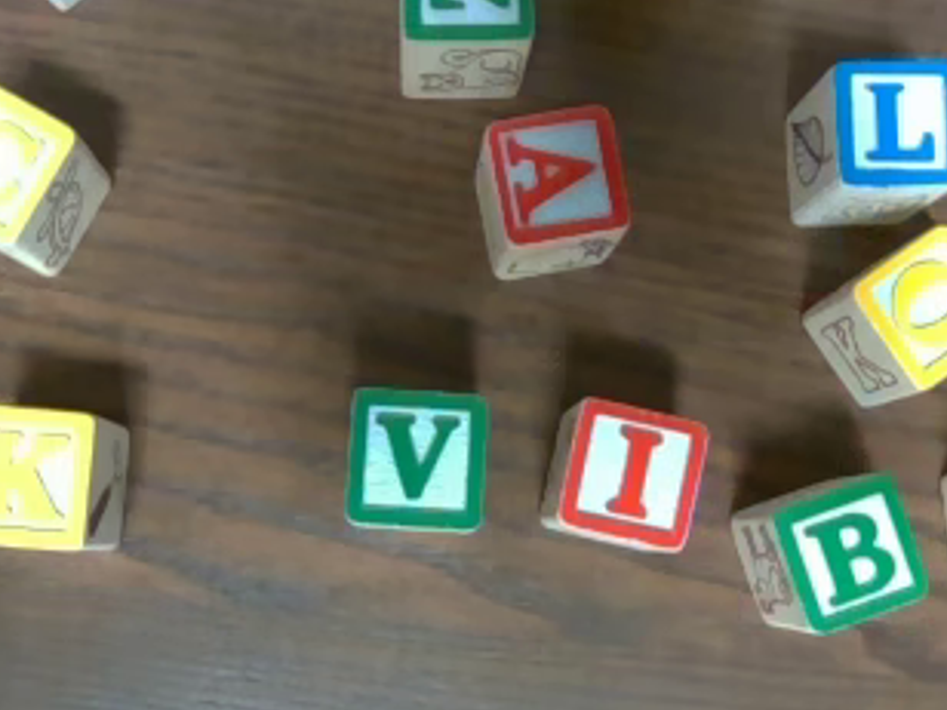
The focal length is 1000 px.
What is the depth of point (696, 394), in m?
0.256
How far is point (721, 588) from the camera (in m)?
0.254
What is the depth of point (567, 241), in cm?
22.6
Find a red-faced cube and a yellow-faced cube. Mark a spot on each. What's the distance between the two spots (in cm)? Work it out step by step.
Red-faced cube: pixel (622, 484), depth ≈ 22.4 cm
Yellow-faced cube: pixel (35, 499), depth ≈ 21.6 cm
Offset across the image ≈ 12.8 cm
Depth offset = 22.4 − 21.6 = 0.8 cm
Straight-line distance = √(offset across the image² + depth offset²) = √(12.8² + 0.8²) = 12.8 cm
